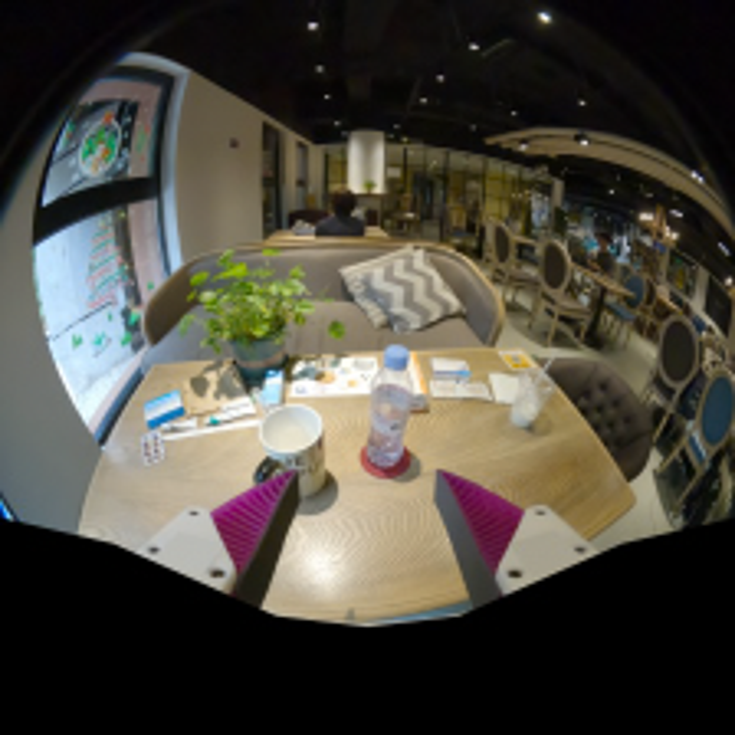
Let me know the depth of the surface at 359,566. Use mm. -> 325 mm
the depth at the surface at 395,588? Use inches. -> 11.6 in
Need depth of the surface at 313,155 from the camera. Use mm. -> 4659 mm
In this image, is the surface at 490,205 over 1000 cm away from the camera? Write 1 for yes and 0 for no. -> 0
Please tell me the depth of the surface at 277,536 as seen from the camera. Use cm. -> 9.7 cm
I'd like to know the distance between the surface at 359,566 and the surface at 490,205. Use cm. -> 688.9 cm
